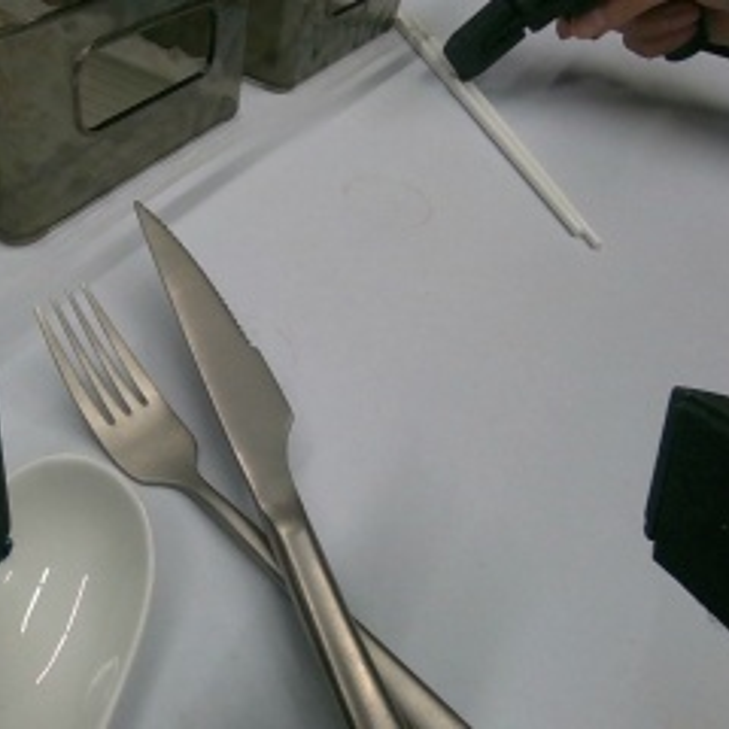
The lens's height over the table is 161 mm.
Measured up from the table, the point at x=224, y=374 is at 17 mm.
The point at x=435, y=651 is 0 mm above the table.
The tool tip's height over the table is 74 mm.
